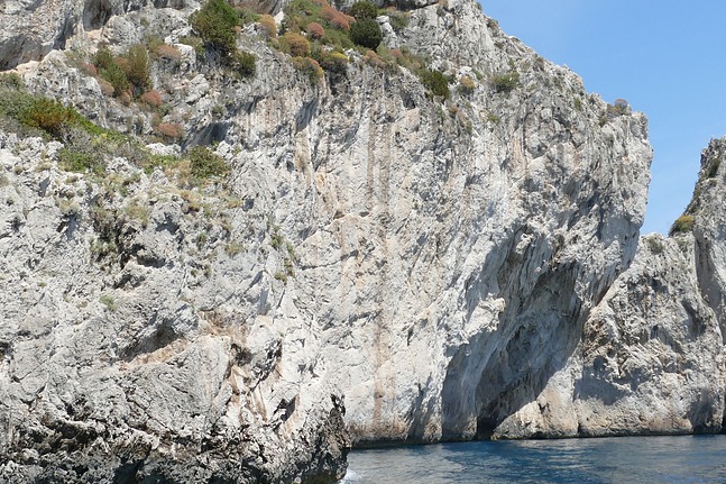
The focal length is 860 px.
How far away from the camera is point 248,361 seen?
24.5 m

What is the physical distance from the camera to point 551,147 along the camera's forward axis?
51.0 metres

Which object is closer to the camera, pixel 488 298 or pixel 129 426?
pixel 129 426

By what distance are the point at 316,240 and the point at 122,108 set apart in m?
13.3

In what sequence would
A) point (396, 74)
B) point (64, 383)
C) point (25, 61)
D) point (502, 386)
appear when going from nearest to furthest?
point (64, 383), point (25, 61), point (396, 74), point (502, 386)

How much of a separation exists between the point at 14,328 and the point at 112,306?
8.28ft

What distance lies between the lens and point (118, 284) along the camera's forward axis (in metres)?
23.3

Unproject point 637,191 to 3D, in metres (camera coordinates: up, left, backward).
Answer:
(3.34, -17.68, -56.45)

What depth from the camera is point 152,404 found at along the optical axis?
22038mm

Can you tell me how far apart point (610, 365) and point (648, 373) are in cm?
281

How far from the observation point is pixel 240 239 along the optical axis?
84.4 feet

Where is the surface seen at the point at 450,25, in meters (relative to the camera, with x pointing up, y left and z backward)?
(13.15, -5.27, -51.78)

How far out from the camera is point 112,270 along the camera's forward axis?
23.5m

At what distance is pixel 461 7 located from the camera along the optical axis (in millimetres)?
52485

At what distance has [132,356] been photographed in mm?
22654

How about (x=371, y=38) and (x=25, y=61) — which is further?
(x=371, y=38)

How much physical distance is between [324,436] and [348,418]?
1646cm

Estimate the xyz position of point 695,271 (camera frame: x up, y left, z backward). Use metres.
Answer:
(-1.99, -23.87, -63.63)

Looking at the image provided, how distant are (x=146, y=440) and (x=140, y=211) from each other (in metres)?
6.31

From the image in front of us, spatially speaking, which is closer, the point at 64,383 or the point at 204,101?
the point at 64,383

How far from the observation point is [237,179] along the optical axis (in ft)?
92.9

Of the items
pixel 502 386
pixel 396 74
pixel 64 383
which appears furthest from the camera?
pixel 502 386

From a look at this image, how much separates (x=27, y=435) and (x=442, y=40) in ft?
120
